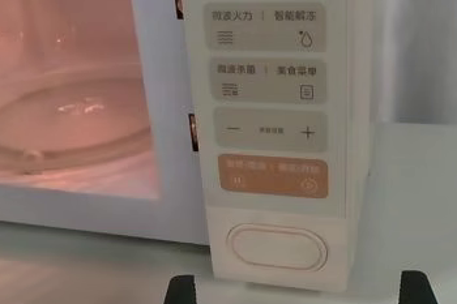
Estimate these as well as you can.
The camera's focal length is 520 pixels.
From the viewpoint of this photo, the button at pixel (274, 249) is 29.0 centimetres away.
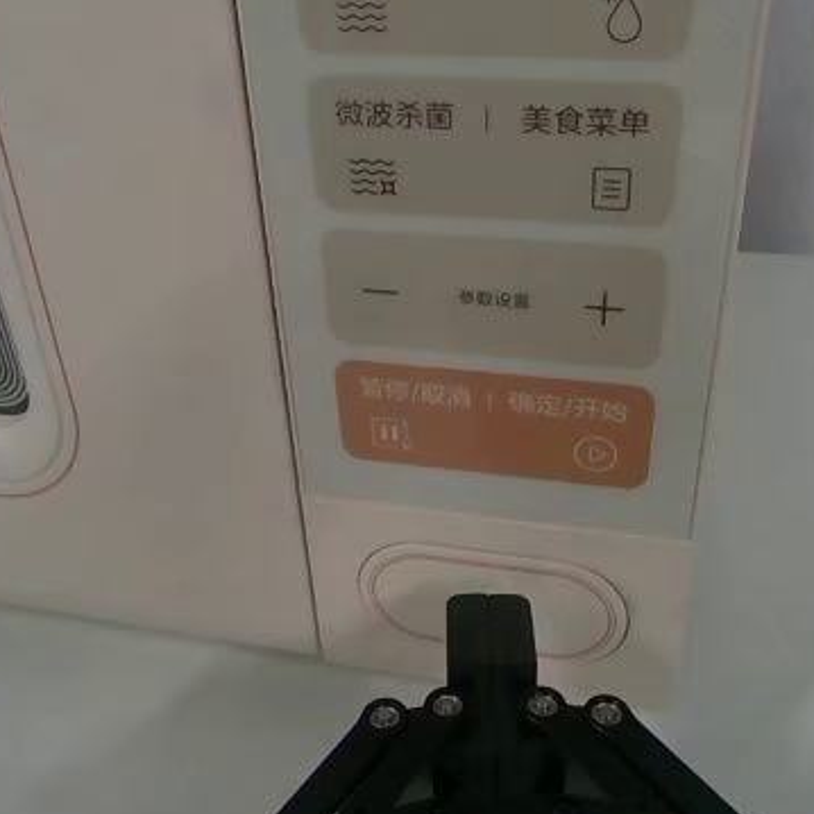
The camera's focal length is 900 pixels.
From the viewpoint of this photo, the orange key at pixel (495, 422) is 16.6 centimetres away.
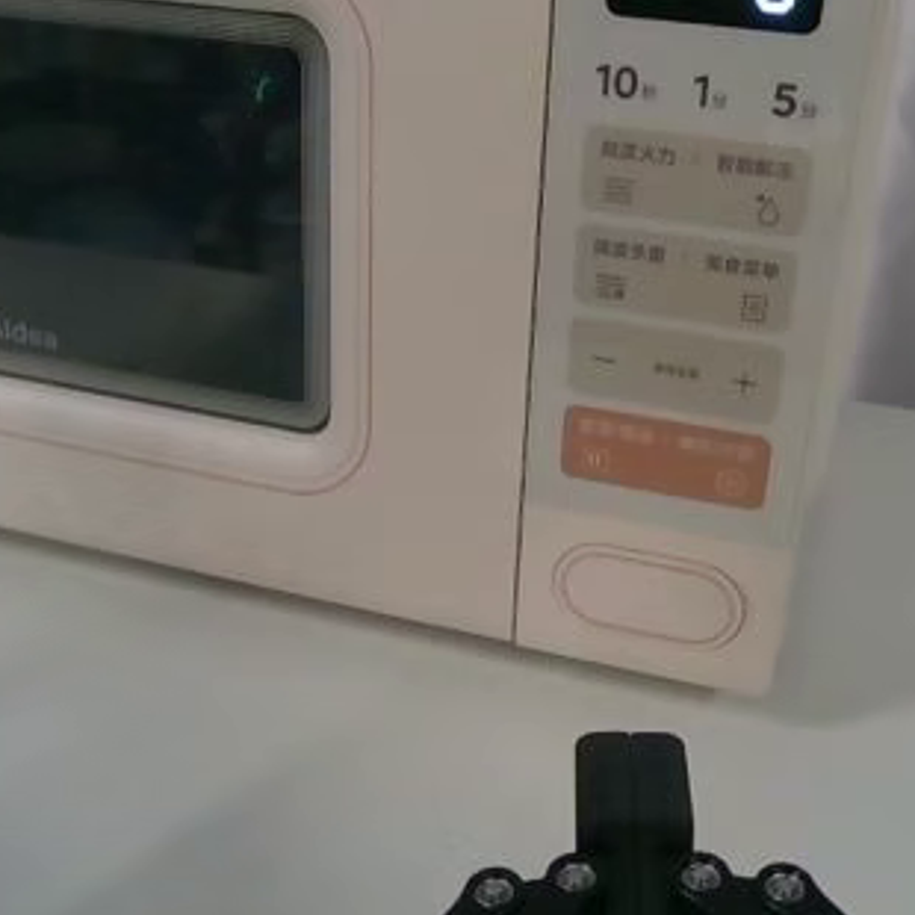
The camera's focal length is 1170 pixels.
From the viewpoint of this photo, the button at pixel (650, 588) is 34.4 centimetres away.
